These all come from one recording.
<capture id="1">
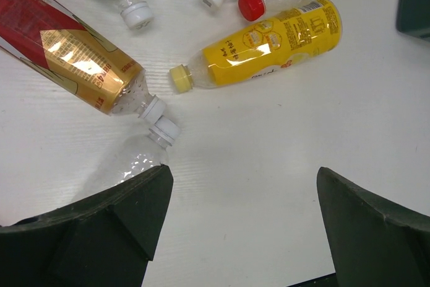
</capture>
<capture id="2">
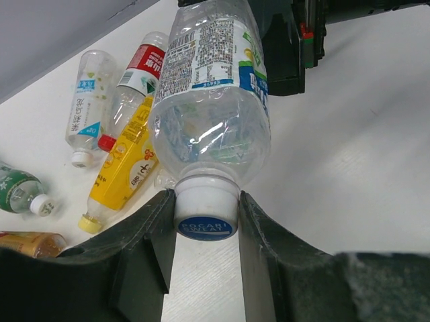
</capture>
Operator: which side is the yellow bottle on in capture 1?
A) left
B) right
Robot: B)
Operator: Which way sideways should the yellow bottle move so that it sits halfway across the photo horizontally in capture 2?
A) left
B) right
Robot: B)
